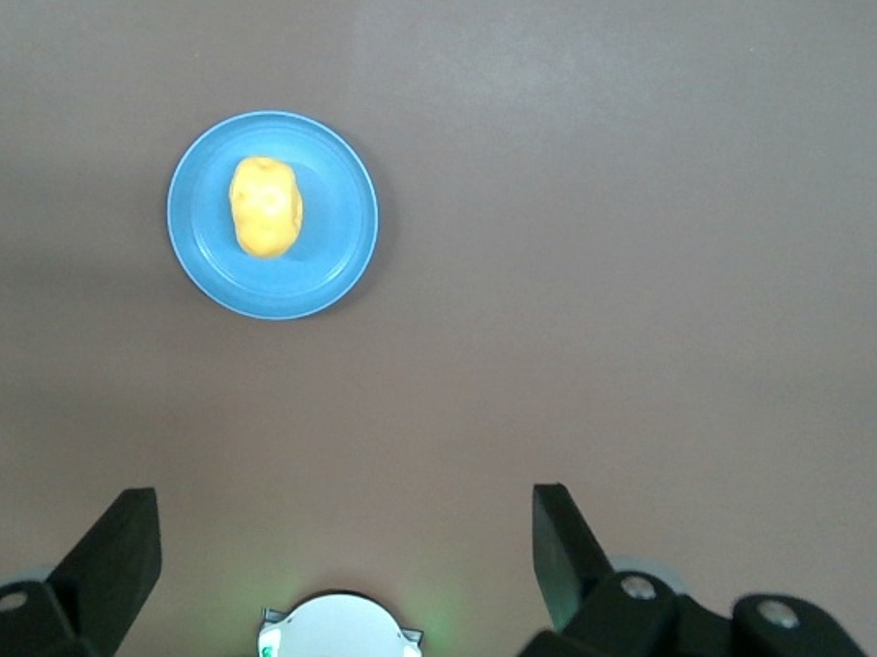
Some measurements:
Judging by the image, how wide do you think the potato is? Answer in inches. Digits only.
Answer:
2.4
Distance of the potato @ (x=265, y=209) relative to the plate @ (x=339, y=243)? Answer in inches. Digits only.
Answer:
3.4
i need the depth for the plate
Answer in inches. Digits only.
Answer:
24.1
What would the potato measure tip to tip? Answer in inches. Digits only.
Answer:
3.6
